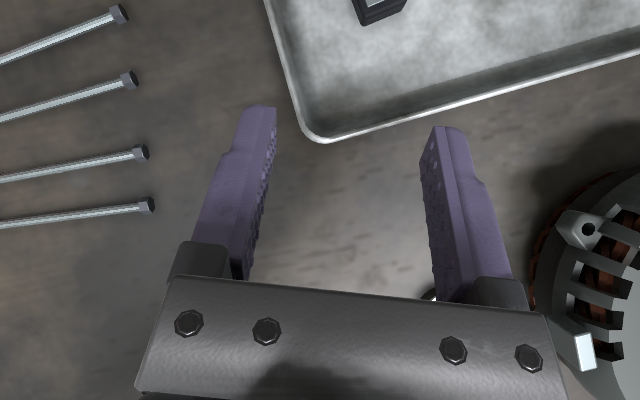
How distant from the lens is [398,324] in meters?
0.07

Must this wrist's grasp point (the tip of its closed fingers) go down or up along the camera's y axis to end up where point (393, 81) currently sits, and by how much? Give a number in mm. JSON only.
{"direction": "up", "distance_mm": 39}

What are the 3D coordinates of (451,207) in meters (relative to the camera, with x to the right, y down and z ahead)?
(0.034, 0.002, 0.101)

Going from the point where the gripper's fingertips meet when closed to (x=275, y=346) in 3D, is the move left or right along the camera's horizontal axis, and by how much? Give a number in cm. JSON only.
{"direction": "left", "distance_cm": 1.8}

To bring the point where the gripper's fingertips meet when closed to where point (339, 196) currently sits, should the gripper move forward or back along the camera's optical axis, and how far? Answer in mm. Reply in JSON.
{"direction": "forward", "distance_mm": 79}

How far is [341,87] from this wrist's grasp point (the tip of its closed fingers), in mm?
78

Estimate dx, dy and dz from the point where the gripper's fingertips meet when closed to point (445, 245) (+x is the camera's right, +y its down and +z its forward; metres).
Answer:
(0.022, 0.033, -0.028)

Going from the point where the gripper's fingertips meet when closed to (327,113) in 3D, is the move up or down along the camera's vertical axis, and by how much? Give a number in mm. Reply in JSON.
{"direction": "up", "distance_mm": 23}

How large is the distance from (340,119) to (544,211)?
0.390ft

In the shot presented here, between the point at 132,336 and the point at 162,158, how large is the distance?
100mm

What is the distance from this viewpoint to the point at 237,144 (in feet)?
0.35

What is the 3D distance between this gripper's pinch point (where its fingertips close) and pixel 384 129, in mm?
80

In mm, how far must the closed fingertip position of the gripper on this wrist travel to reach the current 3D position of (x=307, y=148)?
78

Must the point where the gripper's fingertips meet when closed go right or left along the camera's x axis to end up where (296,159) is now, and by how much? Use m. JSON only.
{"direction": "left", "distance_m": 0.023}

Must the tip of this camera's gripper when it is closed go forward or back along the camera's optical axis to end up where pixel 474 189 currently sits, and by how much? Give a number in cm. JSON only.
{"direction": "back", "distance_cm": 2.4}

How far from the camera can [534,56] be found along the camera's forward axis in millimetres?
196

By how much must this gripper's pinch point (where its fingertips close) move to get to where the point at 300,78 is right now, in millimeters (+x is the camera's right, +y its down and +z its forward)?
(-20, -38, 64)

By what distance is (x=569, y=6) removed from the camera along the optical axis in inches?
7.62

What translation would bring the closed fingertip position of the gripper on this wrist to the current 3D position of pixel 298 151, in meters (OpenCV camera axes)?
(-0.021, -0.004, 0.076)

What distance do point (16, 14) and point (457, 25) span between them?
0.722 feet
